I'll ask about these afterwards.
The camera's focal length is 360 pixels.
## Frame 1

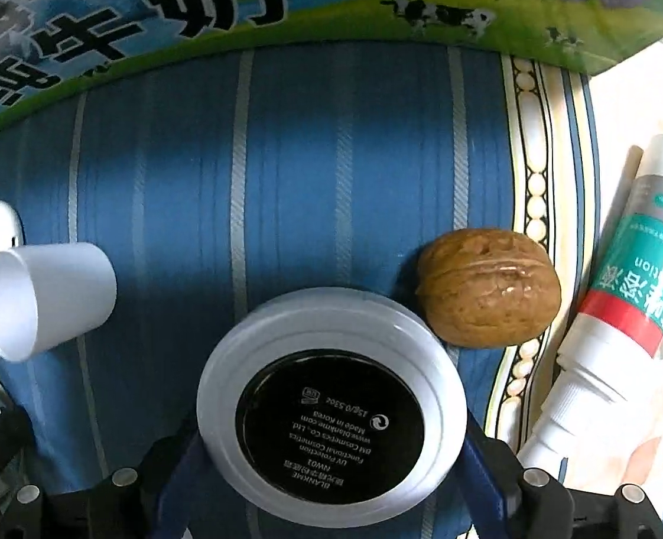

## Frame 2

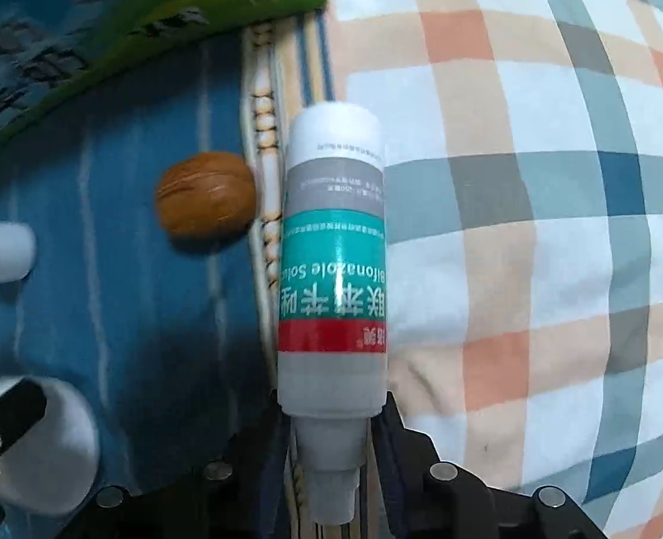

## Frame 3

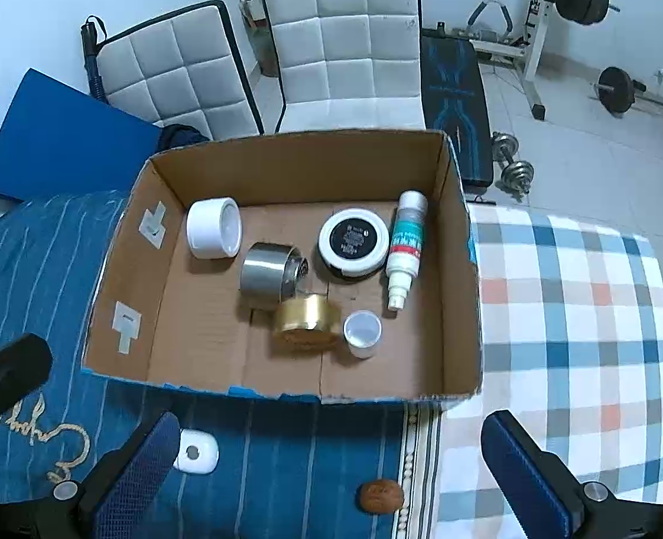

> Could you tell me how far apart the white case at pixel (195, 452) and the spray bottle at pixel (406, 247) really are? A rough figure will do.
about 12 inches
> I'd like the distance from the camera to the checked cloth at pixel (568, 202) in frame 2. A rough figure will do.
about 5 inches
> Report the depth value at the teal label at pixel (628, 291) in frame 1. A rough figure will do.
about 4 inches
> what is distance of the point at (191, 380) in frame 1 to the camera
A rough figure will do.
about 5 inches
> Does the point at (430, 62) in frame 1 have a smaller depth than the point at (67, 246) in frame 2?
yes
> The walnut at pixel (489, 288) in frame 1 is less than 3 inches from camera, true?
no
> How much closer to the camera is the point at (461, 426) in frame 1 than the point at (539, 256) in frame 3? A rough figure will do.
11 inches
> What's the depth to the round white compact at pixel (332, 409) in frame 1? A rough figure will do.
about 3 inches
